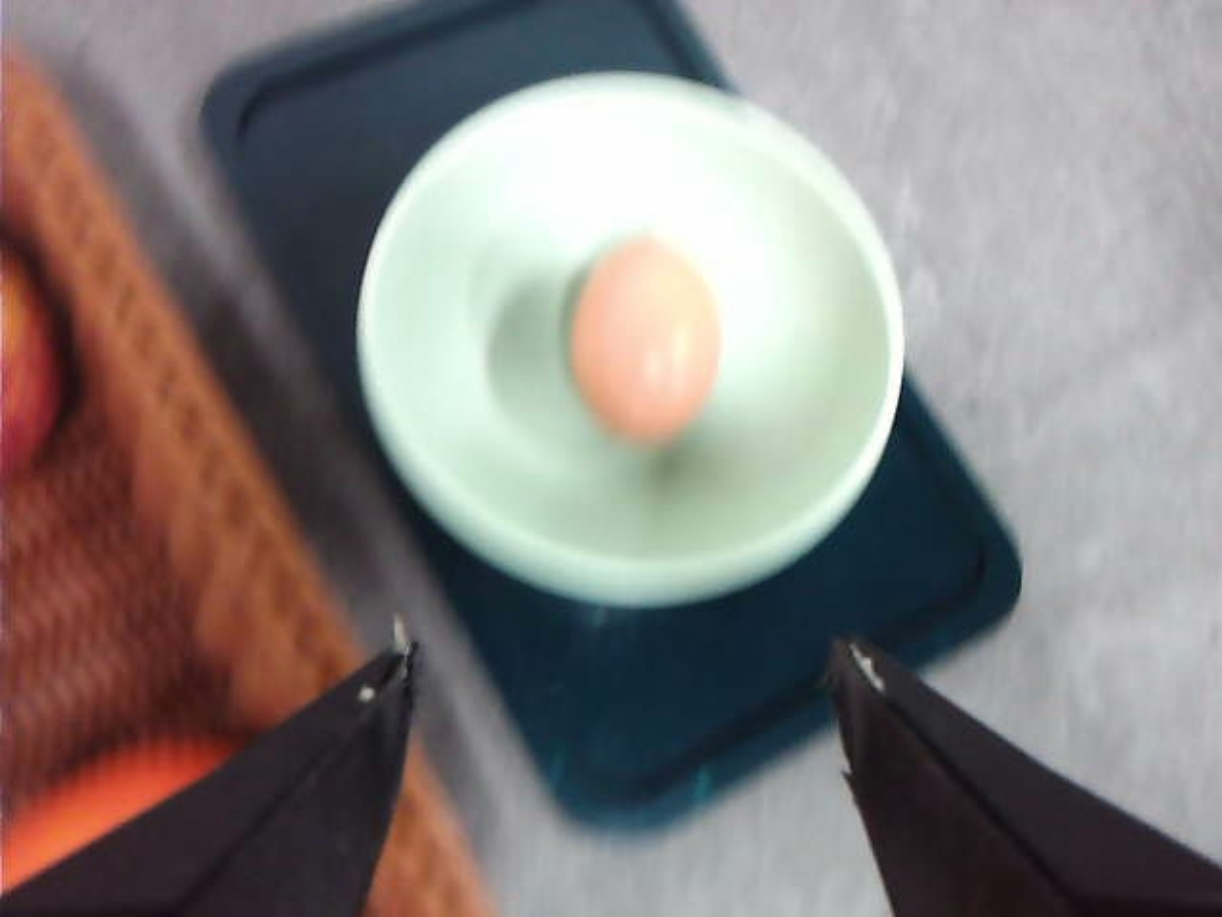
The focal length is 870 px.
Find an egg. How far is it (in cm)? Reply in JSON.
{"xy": [646, 329], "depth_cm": 27.5}
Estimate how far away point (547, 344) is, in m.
0.274
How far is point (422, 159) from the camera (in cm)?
28.7
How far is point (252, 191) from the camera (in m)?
0.275
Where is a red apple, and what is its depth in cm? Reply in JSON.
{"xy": [31, 373], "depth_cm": 20.8}
